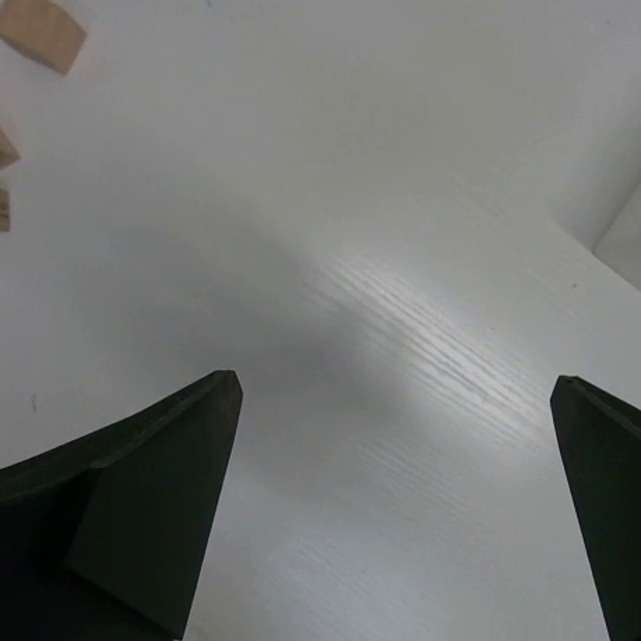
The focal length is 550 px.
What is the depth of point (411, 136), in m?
0.352
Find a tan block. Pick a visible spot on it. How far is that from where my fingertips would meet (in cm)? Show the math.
Where the fingertips would meet: at (390, 392), depth ≈ 14.9 cm
Tan block: at (38, 30), depth ≈ 30.9 cm
Ahead = object depth - fingertip depth = 30.9 - 14.9 = 16.0 cm
Right of the fingertips ≈ -20.4 cm
Down from the fingertips ≈ -18.2 cm
Total distance = √(ahead² + right² + down²) = √(16.0² + (-20.4)² + (-18.2)²) = 31.7 cm
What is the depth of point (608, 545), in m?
0.113
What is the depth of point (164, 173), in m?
0.338
